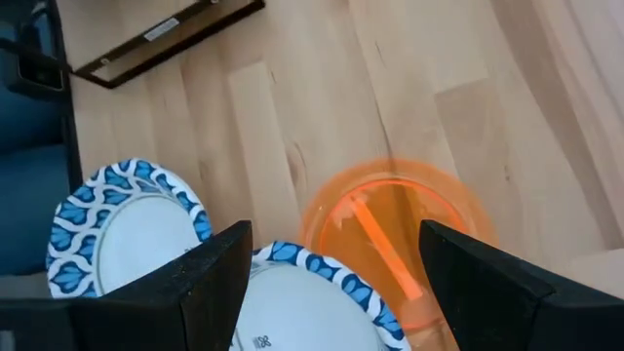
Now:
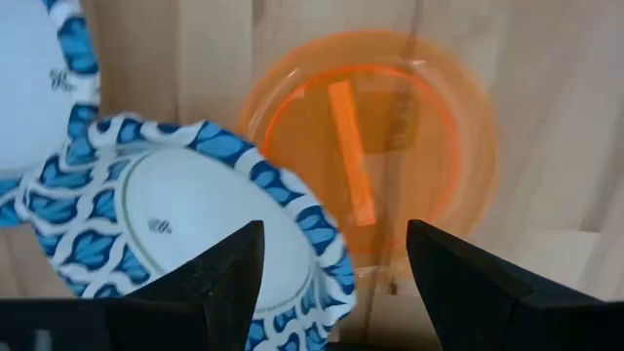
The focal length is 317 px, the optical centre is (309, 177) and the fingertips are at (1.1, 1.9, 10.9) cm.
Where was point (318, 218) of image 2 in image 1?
[355, 282]
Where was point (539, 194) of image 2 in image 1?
[547, 230]
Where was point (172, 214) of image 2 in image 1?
[267, 329]
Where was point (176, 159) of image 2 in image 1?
[270, 279]
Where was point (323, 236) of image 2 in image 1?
[363, 294]
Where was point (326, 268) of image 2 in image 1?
[374, 320]
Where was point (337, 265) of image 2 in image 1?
[381, 315]
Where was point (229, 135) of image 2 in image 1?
[290, 244]
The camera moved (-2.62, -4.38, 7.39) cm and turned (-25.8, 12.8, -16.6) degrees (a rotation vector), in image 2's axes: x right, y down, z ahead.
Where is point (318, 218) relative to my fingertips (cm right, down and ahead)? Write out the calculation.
Match in image 1: (355, 282)
Lens distortion: small
Without the rotation = (355, 282) rotated by (25.8, -12.8, 16.6) degrees = (273, 135)
Parallax in y = 135 - 218 = -83 px
Pixels from centre = 135 - 177 = -42 px
Depth = (focal length × move down - pixels from centre × move ahead) / parallax = (317 × (-4.38) - (-42) × 7.39) / (-83) = (-1388.46 - (-310.38)) / (-83) = -1078.08 / (-83) = 13.0 cm
Right of the camera = (x - centre x) × depth / focal length = (318 - 309) × 13.0 / 317 = 0.4 cm
Down from the camera = (y - centre y) × depth / focal length = (218 - 177) × 13.0 / 317 = 1.7 cm
Offset = (right, down, depth) - fingertips = (0.4, 1.7, 13.0) - (1.1, 1.9, 10.9) = (-0.7, -0.2, 2.1) cm
Is that point where the fingertips would close? no
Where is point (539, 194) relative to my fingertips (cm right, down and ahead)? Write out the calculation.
Match in image 1: (547, 230)
Lens distortion: small
Without the rotation = (547, 230) rotated by (25.8, -12.8, 16.6) degrees = (447, 137)
Parallax in x = 447 - 539 = -92 px
Pixels from centre = 447 - 309 = 138 px
Depth = (focal length × move right - pixels from centre × move ahead) / parallax = (317 × (-2.62) - 138 × 7.39) / (-92) = (-830.54 - 1019.82) / (-92) = -1850.36 / (-92) = 20.1 cm
Right of the camera ≈ 14.8 cm
Down from the camera ≈ 1.1 cm
Offset = (right, down, depth) - fingertips = (14.8, 1.1, 20.1) - (1.1, 1.9, 10.9) = (13.7, -0.8, 9.2) cm
Is that point where the fingertips would close? no
